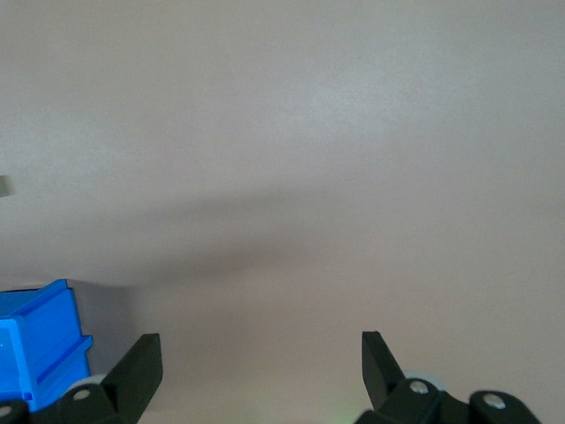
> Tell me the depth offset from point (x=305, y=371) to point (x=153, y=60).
-101 mm
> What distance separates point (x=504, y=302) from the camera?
606 mm
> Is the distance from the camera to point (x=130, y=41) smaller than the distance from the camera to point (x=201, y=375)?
yes
